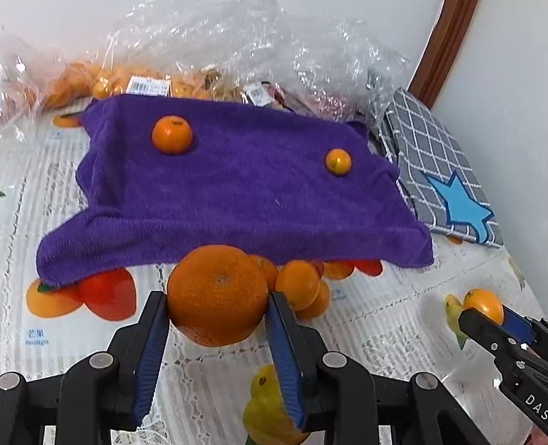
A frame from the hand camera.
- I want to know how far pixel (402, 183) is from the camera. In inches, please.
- About 16.6 in.
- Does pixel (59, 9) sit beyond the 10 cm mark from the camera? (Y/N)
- Y.
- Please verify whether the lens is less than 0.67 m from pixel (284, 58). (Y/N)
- Y.
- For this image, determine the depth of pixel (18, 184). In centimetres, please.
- About 22.7 cm.
